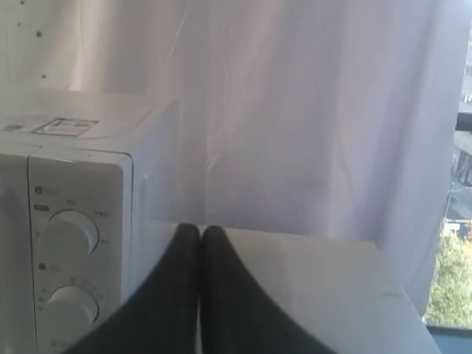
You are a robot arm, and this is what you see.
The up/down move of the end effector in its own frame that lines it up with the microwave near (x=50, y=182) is 8.2cm down.
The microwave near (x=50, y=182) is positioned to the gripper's left.
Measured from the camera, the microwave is 35.1cm away.
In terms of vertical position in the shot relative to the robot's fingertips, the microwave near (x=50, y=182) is further up.
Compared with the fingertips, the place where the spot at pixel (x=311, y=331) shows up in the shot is lower.
